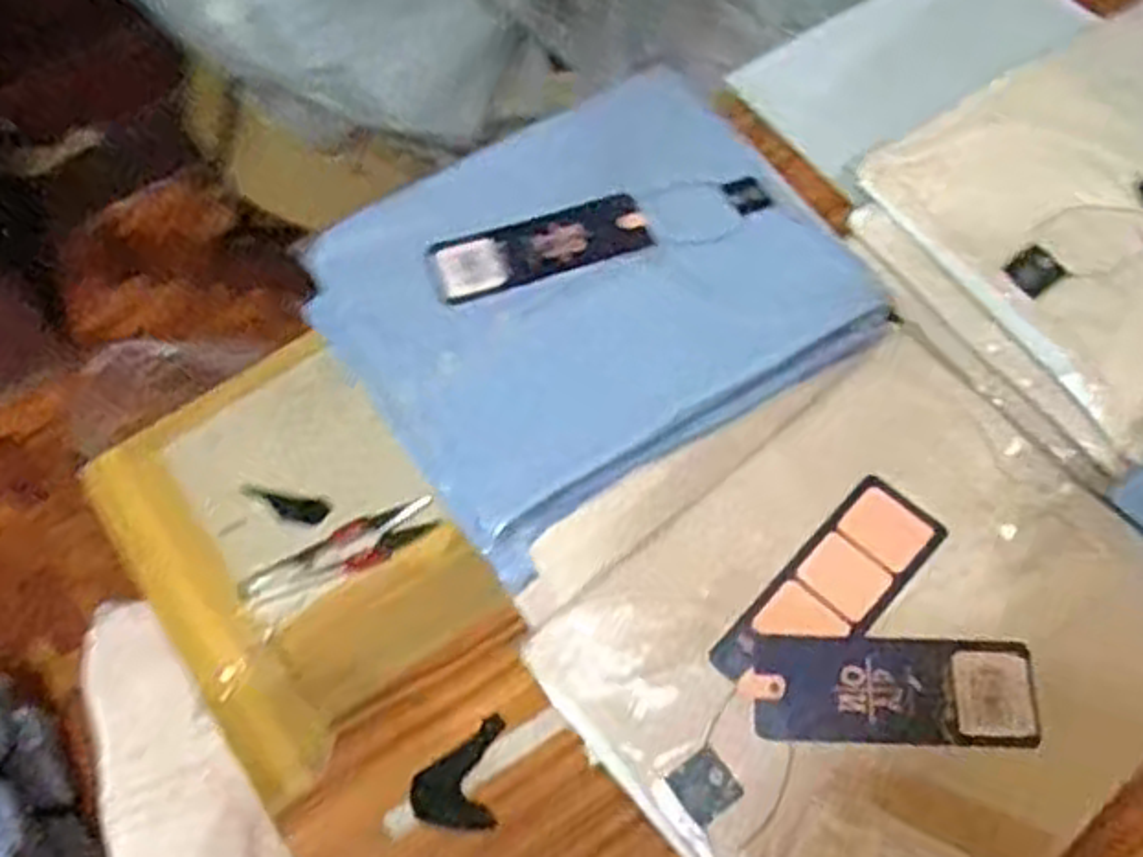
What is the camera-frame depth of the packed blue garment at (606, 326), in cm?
61.6
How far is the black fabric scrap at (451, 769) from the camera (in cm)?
54.8
